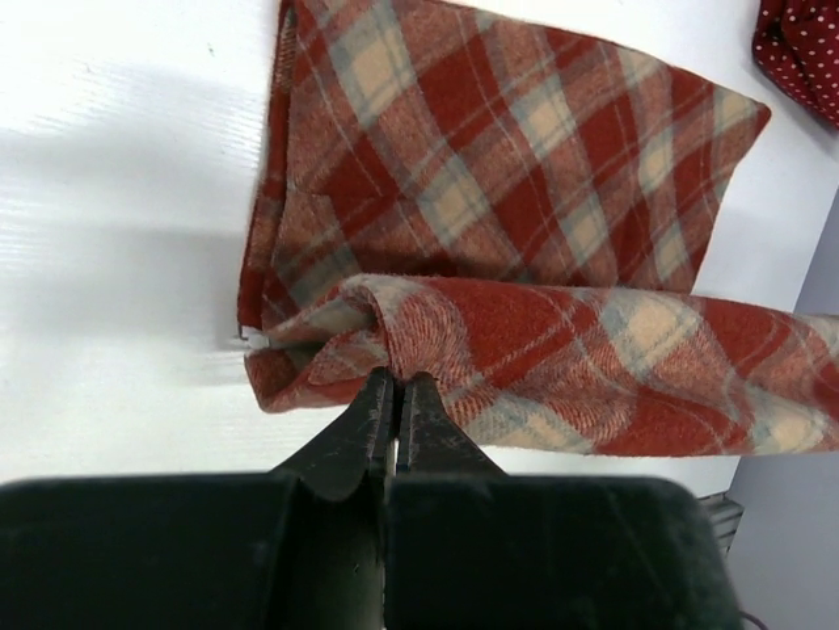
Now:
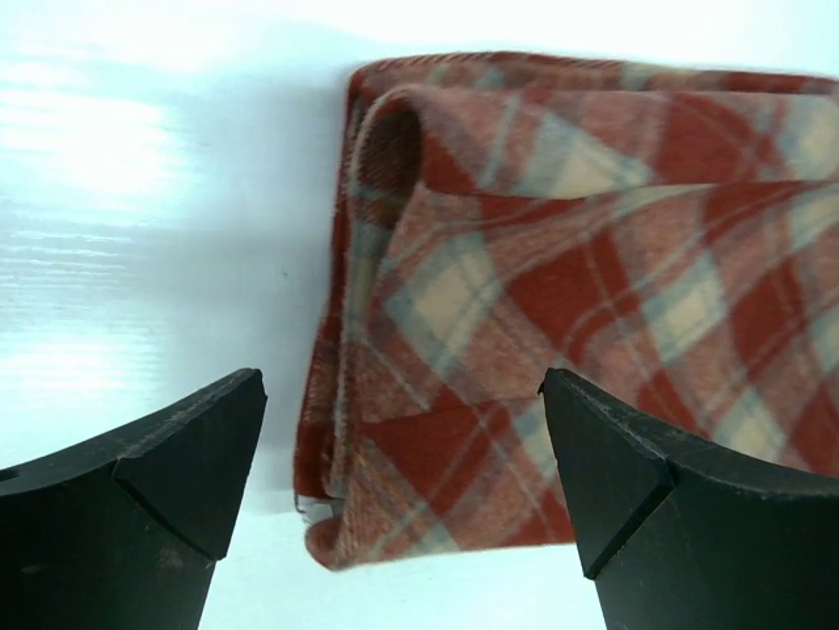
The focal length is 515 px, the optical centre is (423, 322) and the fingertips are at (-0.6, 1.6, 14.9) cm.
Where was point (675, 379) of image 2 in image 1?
[546, 175]
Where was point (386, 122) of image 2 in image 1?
out of view
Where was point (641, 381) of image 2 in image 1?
[523, 173]
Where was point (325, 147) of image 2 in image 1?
out of view
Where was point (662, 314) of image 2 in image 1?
[530, 116]
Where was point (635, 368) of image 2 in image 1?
[519, 161]
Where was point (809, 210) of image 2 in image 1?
[632, 56]
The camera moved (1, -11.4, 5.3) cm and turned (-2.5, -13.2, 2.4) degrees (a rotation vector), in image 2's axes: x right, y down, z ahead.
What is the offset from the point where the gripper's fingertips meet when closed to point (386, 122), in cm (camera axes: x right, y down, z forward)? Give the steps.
In image 1: out of view, so can't triangulate
Depth by eye ≈ 16.4 cm
Right of the camera = (x - centre x) · depth / focal length = (386 - 423) · 16.4 / 515 = -1.2 cm
Down from the camera = (y - centre y) · depth / focal length = (122 - 322) · 16.4 / 515 = -6.4 cm
From the fingertips = (right, down, depth) - fingertips = (-1.2, -6.4, 16.4) - (-0.6, 1.6, 14.9) = (-0.6, -8.0, 1.5) cm
Would closing now pinch that exact spot? no
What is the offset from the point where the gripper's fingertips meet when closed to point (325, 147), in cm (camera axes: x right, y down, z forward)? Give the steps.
In image 1: out of view, so can't triangulate
Depth by eye ≈ 18.4 cm
Right of the camera = (x - centre x) · depth / focal length = (325 - 423) · 18.4 / 515 = -3.5 cm
Down from the camera = (y - centre y) · depth / focal length = (147 - 322) · 18.4 / 515 = -6.3 cm
From the fingertips = (right, down, depth) - fingertips = (-3.5, -6.3, 18.4) - (-0.6, 1.6, 14.9) = (-2.9, -7.9, 3.5) cm
Would closing now pinch that exact spot? no
